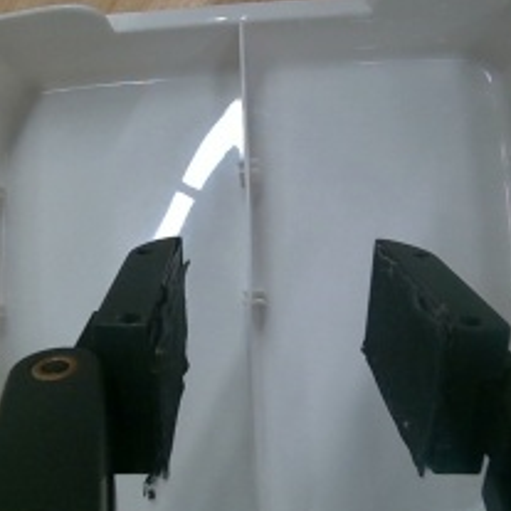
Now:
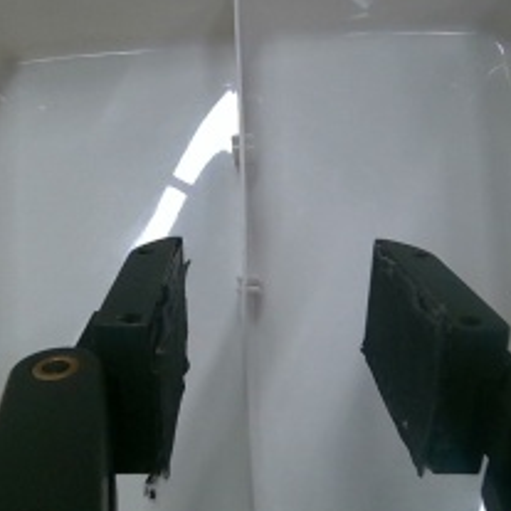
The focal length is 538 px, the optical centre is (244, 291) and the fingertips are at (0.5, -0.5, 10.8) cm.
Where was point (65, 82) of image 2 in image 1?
[84, 109]
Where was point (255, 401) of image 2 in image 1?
[262, 405]
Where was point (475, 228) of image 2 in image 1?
[465, 239]
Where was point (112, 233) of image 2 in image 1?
[126, 245]
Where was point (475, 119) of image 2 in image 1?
[464, 140]
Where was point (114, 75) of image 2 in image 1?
[129, 102]
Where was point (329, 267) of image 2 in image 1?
[329, 278]
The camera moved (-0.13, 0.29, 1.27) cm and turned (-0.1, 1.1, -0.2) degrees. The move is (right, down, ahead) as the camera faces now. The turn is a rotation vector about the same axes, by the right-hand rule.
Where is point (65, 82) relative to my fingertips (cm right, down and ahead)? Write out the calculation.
Same point in image 1: (84, 109)
Lens distortion: small
With the camera's turn undone = (84, 109) rotated by (0.1, -1.1, 0.2) degrees = (73, 106)
Disparity in y = 106 − 82 = 24 px
Pixels from centre = 106 − 291 = -185 px
Depth = (focal length × move down − pixels from centre × move ahead) ÷ disparity = (538 × 0.29 − (-185) × 1.27) ÷ 24 = (156.02 − (-234.95)) ÷ 24 = 390.97 ÷ 24 = 16.3 cm
Right of the camera = (x − centre x) × depth ÷ focal length = (65 − 244) × 16.3 ÷ 538 = -5.4 cm
Down from the camera = (y − centre y) × depth ÷ focal length = (82 − 291) × 16.3 ÷ 538 = -6.3 cm
Offset = (right, down, depth) − fingertips = (-5.4, -6.3, 16.3) − (0.5, -0.5, 10.8) = (-5.9, -5.8, 5.5) cm
Is that point where the fingertips would close? no
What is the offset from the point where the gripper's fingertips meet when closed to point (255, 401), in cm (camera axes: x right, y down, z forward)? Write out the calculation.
Same point in image 1: (262, 405)
Lens distortion: small
With the camera's turn undone = (262, 405) rotated by (0.1, -1.1, 0.2) degrees = (251, 404)
Disparity in x = 251 − 255 = -4 px, too small to triangulate
Depth ≈ 14.8 cm
Right of the camera = (x − centre x) × depth ÷ focal length = (255 − 244) × 14.8 ÷ 538 = 0.3 cm
Down from the camera = (y − centre y) × depth ÷ focal length = (401 − 291) × 14.8 ÷ 538 = 3.0 cm
Offset = (right, down, depth) − fingertips = (0.3, 3.0, 14.8) − (0.5, -0.5, 10.8) = (-0.2, 3.5, 4.0) cm
Is that point where the fingertips would close? no
